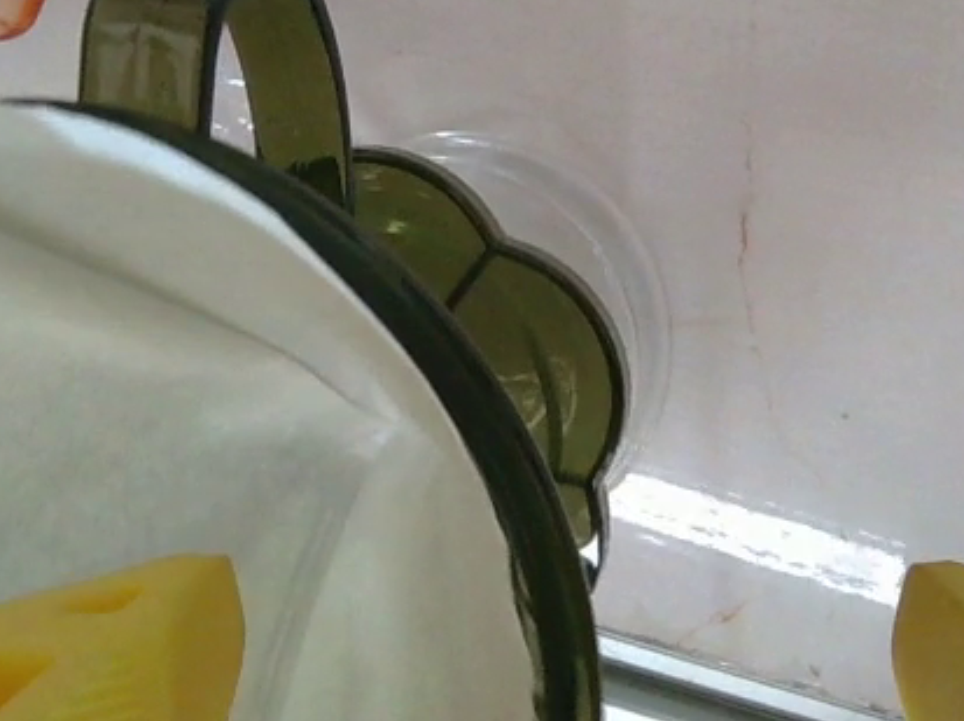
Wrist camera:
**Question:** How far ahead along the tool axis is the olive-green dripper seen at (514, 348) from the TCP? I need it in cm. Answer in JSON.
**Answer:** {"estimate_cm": 5.9}

